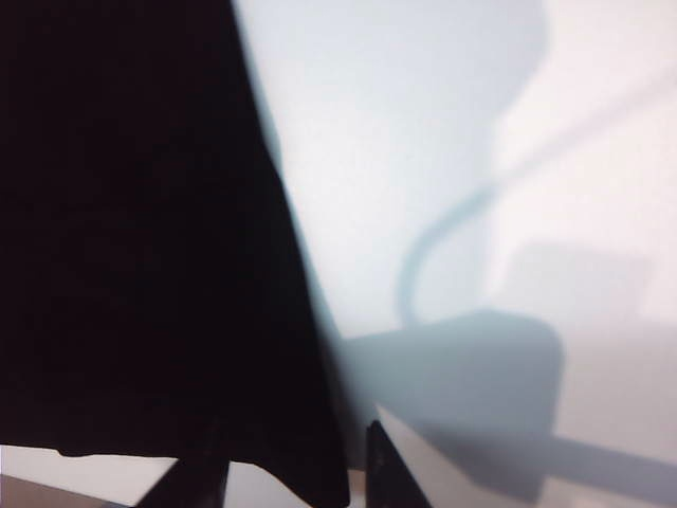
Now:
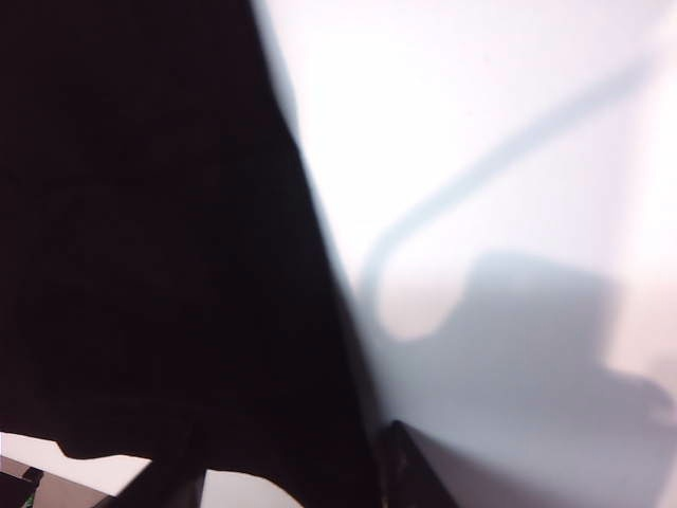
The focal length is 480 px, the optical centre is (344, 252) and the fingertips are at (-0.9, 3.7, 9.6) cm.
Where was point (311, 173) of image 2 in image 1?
[293, 205]
